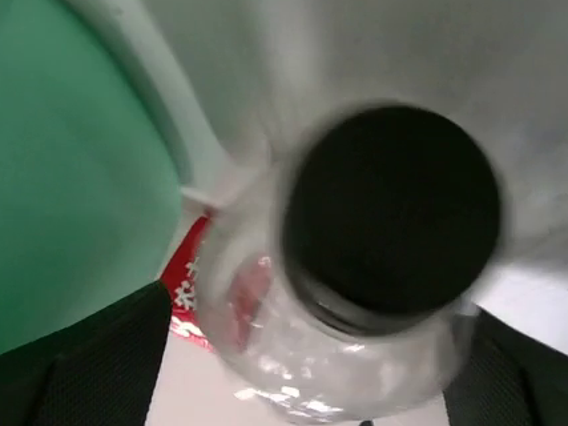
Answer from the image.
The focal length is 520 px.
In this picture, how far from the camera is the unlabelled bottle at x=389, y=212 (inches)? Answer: 2.6 in
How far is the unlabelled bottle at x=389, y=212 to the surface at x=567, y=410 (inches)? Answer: 1.4 in
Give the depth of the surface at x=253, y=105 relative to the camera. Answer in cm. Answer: 11.1 cm
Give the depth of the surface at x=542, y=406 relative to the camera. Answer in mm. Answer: 73 mm
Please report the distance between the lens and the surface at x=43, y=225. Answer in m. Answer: 0.113 m
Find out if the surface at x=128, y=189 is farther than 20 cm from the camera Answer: nope
